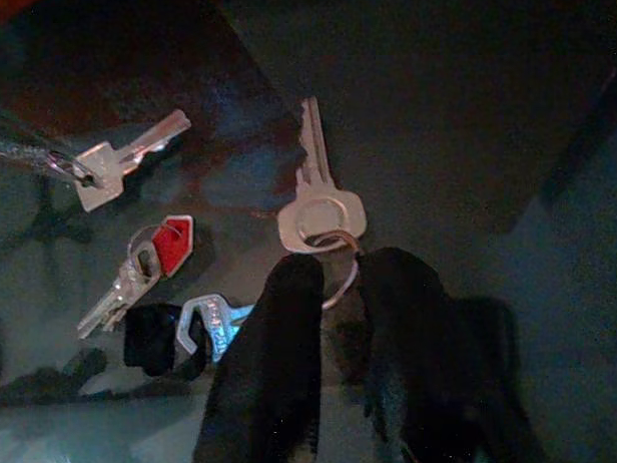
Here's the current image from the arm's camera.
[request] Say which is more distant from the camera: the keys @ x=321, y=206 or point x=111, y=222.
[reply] Point x=111, y=222, it's more distant.
